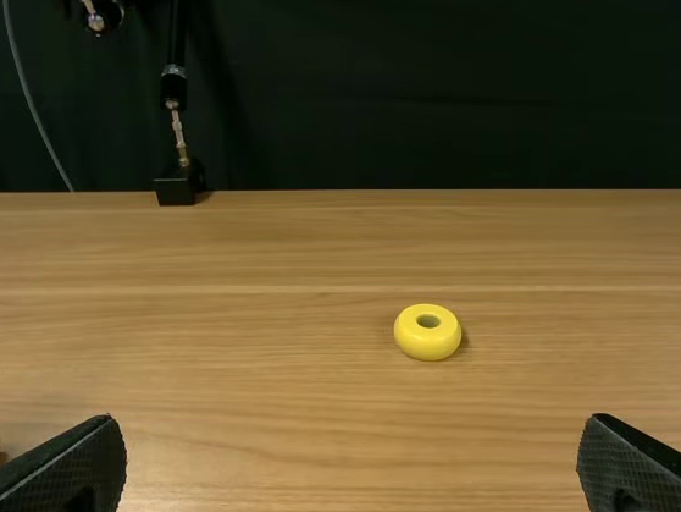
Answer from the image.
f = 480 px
Prompt: Find the depth of the spot at pixel column 241, row 403. Answer in millimetres.
Response: It's roughly 307mm from the lens.

Prompt: From where this photo was taken, how far away is the spot at pixel column 658, row 55, in millimetres?
Response: 599mm or so.

Prompt: Looking at this photo, is the spot at pixel column 605, row 484 or the spot at pixel column 57, row 54 farther from where the picture was taken?
Response: That's the spot at pixel column 57, row 54.

Prompt: Camera-to-spot at pixel column 664, row 120 range, in millimetres?
Response: Around 633mm.

Prompt: Could you estimate how far the spot at pixel column 612, row 408 is from the camera, in millimetres?
Response: Depth: 294mm.

Prompt: What is the direct line distance between the spot at pixel column 658, row 55 and the spot at pixel column 425, row 474, in millimetres?
Response: Looks like 623mm.

Prompt: Camera-to-spot at pixel column 425, row 474 range, in millimetres?
Response: Close to 257mm.

Prompt: Estimate how far the spot at pixel column 241, row 403 lies from the spot at pixel column 664, row 120 in the physical scene. Answer in millimetres.
Response: Close to 662mm.

